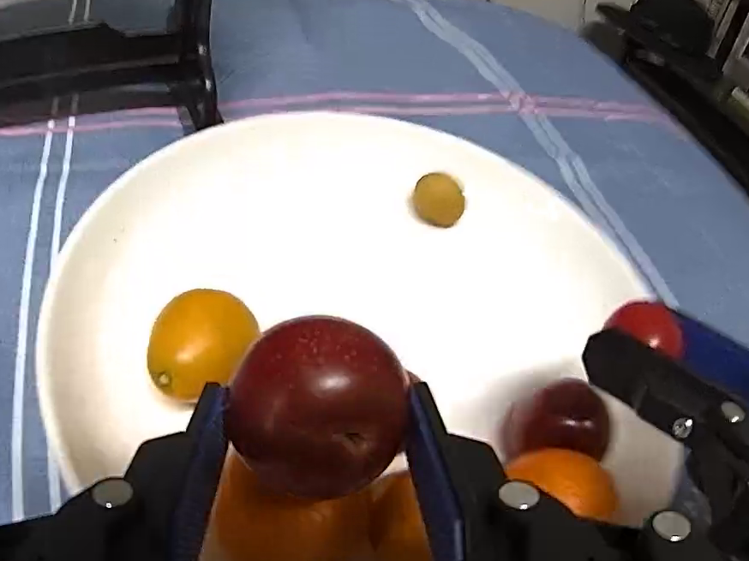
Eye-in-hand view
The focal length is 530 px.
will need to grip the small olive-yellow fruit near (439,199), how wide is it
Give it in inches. 1.1 in
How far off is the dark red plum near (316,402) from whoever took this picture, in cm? 9.8 cm
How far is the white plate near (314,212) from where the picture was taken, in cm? 24.8 cm
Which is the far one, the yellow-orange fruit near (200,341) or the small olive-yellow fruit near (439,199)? the small olive-yellow fruit
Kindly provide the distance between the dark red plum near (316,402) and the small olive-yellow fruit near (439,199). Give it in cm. 16.8 cm
